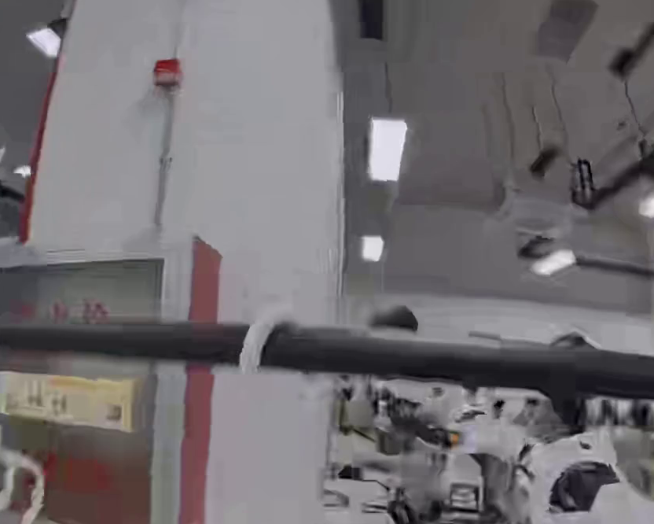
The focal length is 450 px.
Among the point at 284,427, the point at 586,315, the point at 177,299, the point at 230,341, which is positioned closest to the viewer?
the point at 230,341

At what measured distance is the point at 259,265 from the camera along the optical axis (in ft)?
3.87

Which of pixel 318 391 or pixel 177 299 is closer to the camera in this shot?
pixel 177 299

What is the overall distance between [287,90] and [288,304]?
25.20 inches

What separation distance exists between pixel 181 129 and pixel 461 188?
4.57 metres

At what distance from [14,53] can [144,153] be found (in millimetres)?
4114

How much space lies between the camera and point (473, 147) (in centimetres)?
468.8

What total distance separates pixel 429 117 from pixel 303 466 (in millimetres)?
4092

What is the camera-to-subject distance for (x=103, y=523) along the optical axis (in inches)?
32.97

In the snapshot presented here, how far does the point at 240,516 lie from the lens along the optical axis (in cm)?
102.5

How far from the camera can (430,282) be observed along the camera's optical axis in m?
5.44

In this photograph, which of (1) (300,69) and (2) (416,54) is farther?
(2) (416,54)

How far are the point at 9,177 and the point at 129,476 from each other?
576.3 cm

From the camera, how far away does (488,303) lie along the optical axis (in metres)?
5.32

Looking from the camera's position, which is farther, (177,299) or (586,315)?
(586,315)

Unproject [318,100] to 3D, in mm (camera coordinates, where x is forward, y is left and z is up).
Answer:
(1293, 4, 476)

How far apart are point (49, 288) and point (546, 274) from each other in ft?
18.25

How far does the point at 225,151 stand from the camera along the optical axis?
1261 mm

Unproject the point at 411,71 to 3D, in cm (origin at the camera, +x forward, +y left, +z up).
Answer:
(396.4, -84.4, 175.6)

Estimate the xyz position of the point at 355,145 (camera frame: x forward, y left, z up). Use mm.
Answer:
(4364, -313, 1138)

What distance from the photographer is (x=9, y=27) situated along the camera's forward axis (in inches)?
132.57

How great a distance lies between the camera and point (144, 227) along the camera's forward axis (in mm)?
1218

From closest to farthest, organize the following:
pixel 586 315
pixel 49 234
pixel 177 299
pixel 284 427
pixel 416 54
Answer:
pixel 177 299 → pixel 284 427 → pixel 49 234 → pixel 416 54 → pixel 586 315
